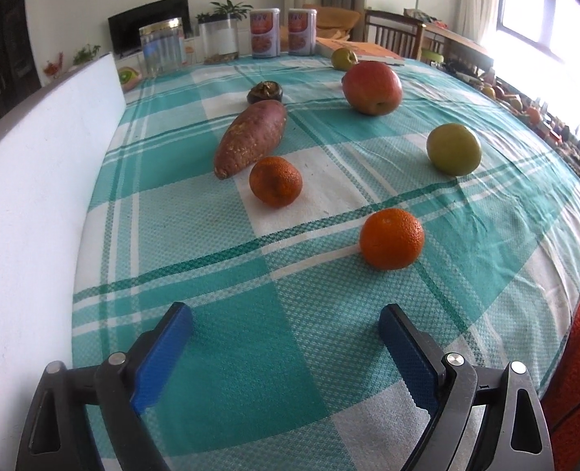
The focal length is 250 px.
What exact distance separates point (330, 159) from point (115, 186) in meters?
0.180

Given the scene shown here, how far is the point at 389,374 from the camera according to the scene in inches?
3.71

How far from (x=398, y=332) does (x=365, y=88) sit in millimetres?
234

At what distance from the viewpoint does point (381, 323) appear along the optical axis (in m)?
0.105

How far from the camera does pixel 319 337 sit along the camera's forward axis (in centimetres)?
10.7

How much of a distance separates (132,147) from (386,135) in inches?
10.22

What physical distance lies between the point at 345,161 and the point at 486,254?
0.130m

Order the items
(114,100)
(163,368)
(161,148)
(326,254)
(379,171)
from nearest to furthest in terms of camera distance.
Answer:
1. (163,368)
2. (326,254)
3. (379,171)
4. (161,148)
5. (114,100)

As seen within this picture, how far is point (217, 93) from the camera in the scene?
295 millimetres

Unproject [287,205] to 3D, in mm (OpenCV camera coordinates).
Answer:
(-1, -18, 153)

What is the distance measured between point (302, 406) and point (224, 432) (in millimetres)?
35

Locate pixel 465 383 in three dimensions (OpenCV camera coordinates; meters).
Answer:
(0.054, 0.045, 0.053)

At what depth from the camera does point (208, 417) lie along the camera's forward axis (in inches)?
3.23

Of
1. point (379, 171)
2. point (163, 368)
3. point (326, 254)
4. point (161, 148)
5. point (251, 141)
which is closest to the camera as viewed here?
point (163, 368)

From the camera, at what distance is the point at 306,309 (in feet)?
0.379

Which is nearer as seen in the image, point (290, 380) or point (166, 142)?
point (290, 380)

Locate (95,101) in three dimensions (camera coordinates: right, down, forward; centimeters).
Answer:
(-21.0, -14.7, 18.4)

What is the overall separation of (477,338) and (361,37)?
264.0cm

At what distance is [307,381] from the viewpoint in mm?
94

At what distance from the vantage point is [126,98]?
0.326 metres

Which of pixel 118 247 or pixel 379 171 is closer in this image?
pixel 118 247

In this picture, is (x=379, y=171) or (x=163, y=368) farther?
(x=379, y=171)

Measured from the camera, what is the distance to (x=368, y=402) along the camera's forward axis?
8.7 cm
